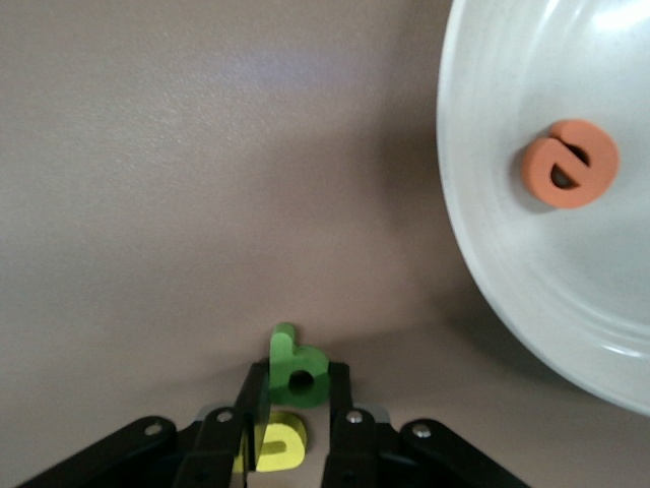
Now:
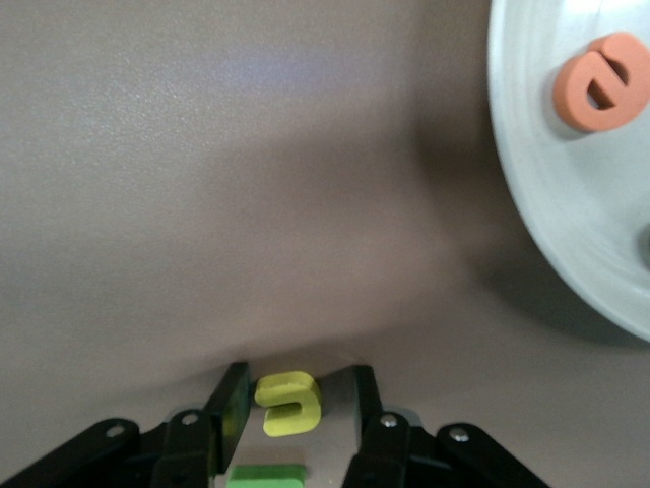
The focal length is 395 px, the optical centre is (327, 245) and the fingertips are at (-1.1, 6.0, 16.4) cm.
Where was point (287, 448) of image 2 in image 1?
[277, 481]
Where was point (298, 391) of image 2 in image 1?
[283, 431]
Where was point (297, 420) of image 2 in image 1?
[282, 457]
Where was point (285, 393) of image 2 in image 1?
[272, 433]
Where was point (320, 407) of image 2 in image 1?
[304, 446]
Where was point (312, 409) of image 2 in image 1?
[296, 448]
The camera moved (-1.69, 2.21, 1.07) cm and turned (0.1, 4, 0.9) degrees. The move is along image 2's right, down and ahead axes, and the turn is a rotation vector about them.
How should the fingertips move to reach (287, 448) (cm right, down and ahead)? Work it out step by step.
Same point in image 1: (277, 481)
Lens distortion: small
Without the rotation = (277, 481) rotated by (-0.1, -4, -0.9) degrees = (252, 486)
Parallax in y = 486 - 448 = 38 px
Pixels from centre = 486 - 245 = 241 px
Depth = (focal length * move down - pixels from centre * move ahead) / parallax = (395 * 2.21 - 241 * 1.07) / 38 = (872.95 - 257.87) / 38 = 615.08 / 38 = 16.2 cm
Right of the camera = (x - centre x) * depth / focal length = (287 - 327) * 16.2 / 395 = -1.6 cm
Down from the camera = (y - centre y) * depth / focal length = (448 - 245) * 16.2 / 395 = 8.3 cm
From the fingertips = (right, down, depth) - fingertips = (-1.6, 8.3, 16.2) - (-1.1, 6.0, 16.4) = (-0.5, 2.3, -0.2) cm
Is that point where the fingertips would close? no
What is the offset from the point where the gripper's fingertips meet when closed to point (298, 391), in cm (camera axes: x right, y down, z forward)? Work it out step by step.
Same point in image 1: (283, 431)
Lens distortion: small
Without the rotation = (283, 431) rotated by (-0.1, -4, -0.9) degrees = (258, 435)
Parallax in y = 435 - 391 = 44 px
Pixels from centre = 435 - 245 = 190 px
Depth = (focal length * move down - pixels from centre * move ahead) / parallax = (395 * 2.21 - 190 * 1.07) / 44 = (872.95 - 203.3) / 44 = 669.65 / 44 = 15.2 cm
Right of the camera = (x - centre x) * depth / focal length = (298 - 327) * 15.2 / 395 = -1.1 cm
Down from the camera = (y - centre y) * depth / focal length = (391 - 245) * 15.2 / 395 = 5.6 cm
From the fingertips = (right, down, depth) - fingertips = (-1.1, 5.6, 15.2) - (-1.1, 6.0, 16.4) = (0.0, -0.4, -1.2) cm
Is that point where the fingertips would close? yes
